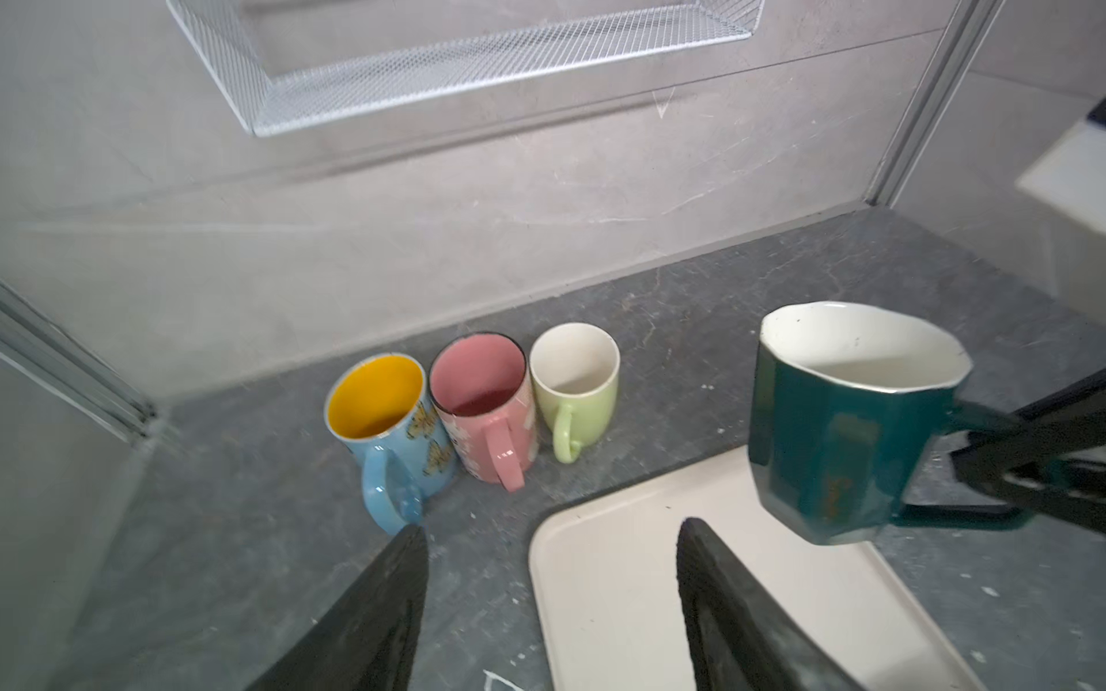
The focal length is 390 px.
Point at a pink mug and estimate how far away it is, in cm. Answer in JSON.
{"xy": [481, 394], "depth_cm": 38.9}
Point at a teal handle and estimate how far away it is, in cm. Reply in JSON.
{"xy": [969, 416], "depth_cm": 16.2}
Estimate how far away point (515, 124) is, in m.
0.45
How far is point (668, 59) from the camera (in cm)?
45.4
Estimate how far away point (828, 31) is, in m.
0.49
